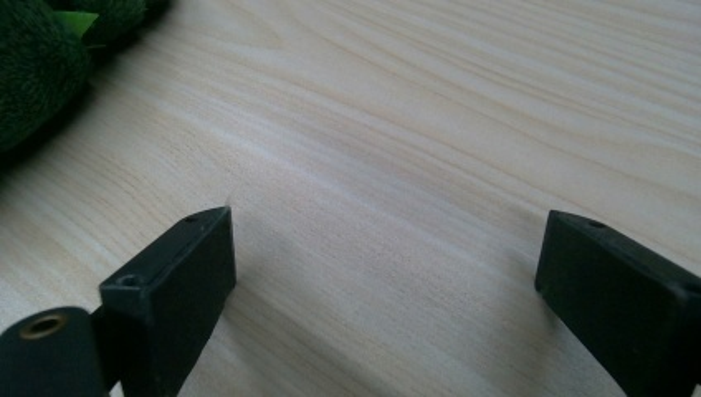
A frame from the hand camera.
For point [675, 128] and point [306, 282], whose distance to the camera is larger?
Point [675, 128] is farther.
For point [584, 318] and point [255, 121], whose distance to the camera is larger?
Point [255, 121] is farther.
For point [463, 199] and point [491, 91], whose distance to the camera is larger?
Point [491, 91] is farther.
Estimate how far from the lens point [58, 124] is.
It's 12.9 cm away.
Estimate the true distance between point [255, 121] and point [491, 91].
It comes to 8.9 cm.
